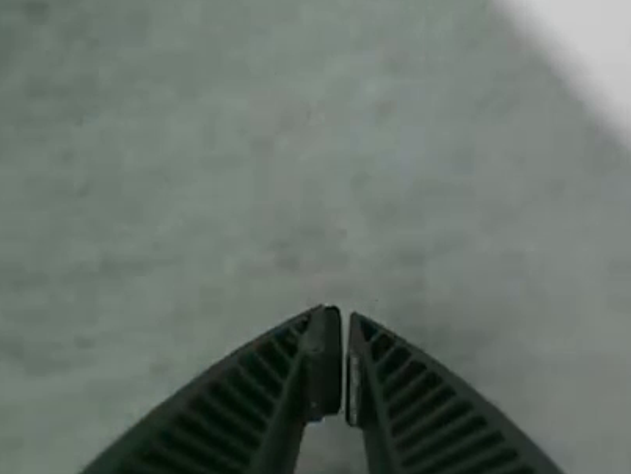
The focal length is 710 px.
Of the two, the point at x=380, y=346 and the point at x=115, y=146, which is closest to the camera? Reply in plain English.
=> The point at x=380, y=346 is the nearer one.
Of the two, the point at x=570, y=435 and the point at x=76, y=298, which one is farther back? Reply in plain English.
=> The point at x=570, y=435 is further.
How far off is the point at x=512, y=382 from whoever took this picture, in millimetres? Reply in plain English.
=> Close to 301 millimetres.
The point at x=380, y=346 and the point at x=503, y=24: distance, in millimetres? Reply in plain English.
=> It comes to 279 millimetres.
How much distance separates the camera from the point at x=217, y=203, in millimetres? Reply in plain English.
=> Close to 266 millimetres.
